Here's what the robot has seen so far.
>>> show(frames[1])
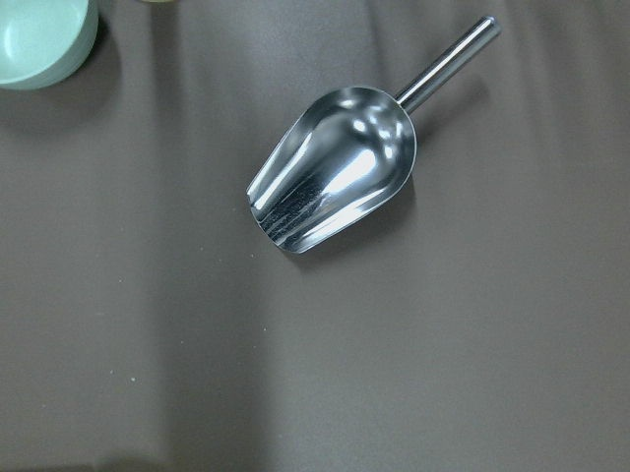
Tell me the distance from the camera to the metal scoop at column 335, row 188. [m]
That's 0.357 m.
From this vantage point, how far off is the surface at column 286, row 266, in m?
0.382 m, roughly.
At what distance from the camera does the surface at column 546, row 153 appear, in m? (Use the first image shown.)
Depth: 0.381 m.
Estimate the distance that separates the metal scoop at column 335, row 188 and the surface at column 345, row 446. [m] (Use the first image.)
Best guess: 0.207 m.
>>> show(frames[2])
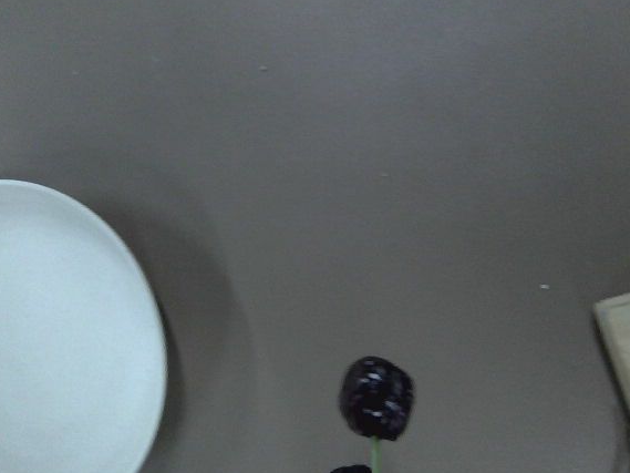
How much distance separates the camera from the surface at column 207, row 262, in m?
Depth: 0.298 m.
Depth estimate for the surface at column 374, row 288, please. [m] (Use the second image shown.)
Maybe 0.280 m.
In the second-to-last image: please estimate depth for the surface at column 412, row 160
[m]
Depth: 0.339 m.
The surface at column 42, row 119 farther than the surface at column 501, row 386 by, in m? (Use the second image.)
0.056 m behind.
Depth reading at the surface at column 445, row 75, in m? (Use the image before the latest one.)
0.343 m, roughly.
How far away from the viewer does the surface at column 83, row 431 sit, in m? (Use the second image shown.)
It's roughly 0.304 m from the lens.
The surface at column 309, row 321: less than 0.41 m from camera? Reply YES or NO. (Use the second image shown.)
YES
